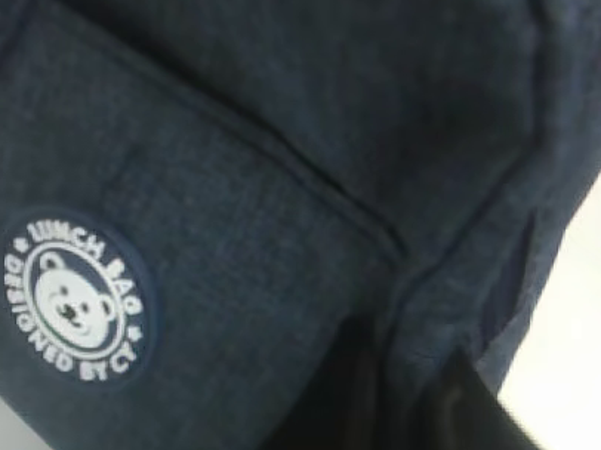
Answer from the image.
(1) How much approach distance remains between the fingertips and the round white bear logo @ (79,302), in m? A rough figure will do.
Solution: 0.01
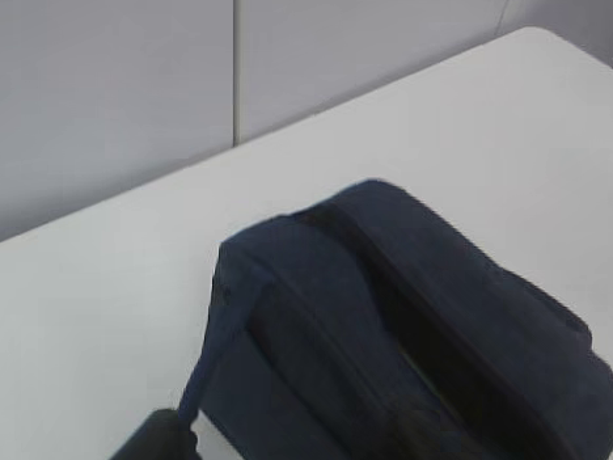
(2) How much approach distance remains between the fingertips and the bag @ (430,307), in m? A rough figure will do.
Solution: 0.21
